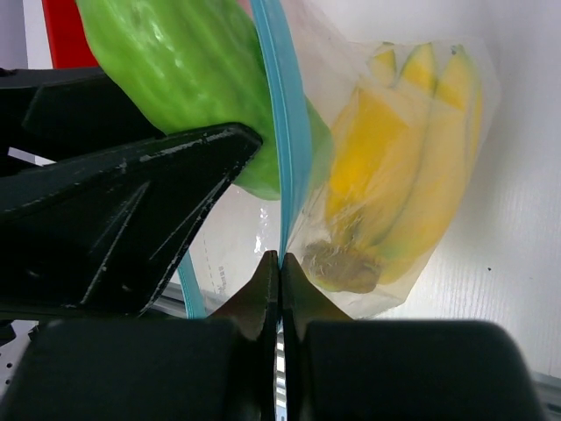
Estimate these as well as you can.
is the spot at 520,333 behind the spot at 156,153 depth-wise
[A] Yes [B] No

[A]

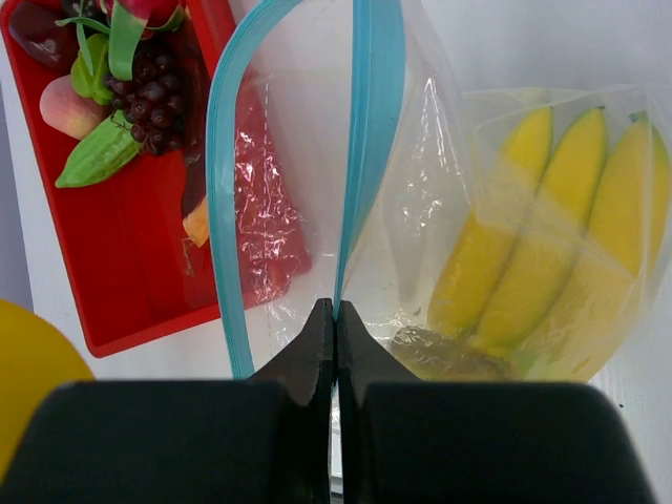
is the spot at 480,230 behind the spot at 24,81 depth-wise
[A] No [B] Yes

[A]

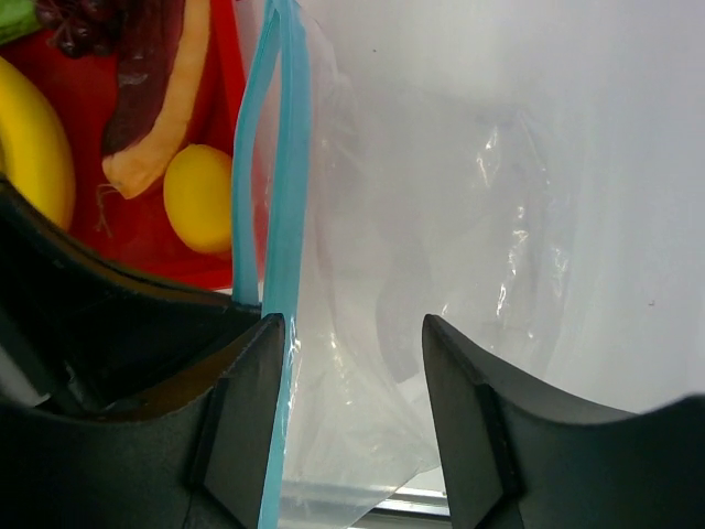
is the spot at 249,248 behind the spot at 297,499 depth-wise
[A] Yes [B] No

[B]

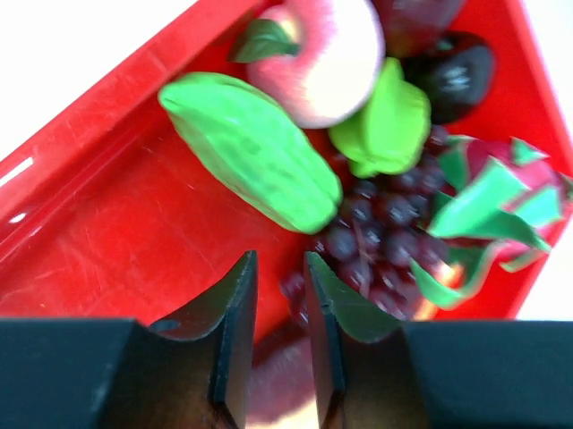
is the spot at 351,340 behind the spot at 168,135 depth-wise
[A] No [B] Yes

[A]

